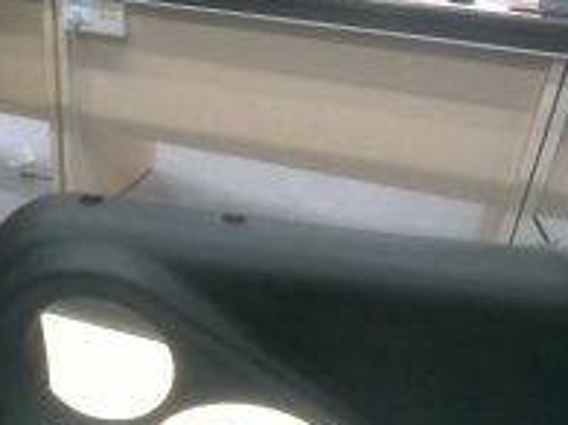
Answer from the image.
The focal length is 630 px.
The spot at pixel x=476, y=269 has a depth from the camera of 3.0 in.
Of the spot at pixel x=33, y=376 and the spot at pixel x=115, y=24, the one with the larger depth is the spot at pixel x=115, y=24.
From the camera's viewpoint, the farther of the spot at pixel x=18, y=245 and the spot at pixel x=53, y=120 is the spot at pixel x=53, y=120.
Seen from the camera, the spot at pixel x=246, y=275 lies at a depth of 2.9 in.
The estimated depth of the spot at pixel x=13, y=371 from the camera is 3.0 in.
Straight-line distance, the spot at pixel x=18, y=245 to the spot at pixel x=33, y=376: 0.7 in.
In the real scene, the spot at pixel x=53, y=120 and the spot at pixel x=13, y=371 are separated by 67.4 in, point to point.
